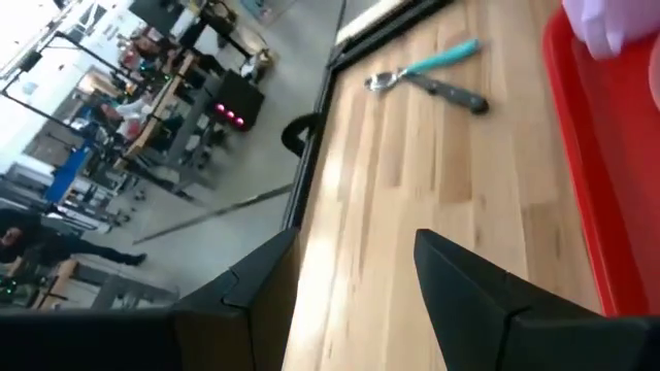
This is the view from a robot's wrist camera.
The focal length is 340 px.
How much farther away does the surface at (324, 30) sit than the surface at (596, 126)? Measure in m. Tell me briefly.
by 3.20 metres
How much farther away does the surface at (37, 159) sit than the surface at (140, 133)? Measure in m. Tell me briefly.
by 0.69 metres
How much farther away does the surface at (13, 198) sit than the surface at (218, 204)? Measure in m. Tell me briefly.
by 0.59 metres
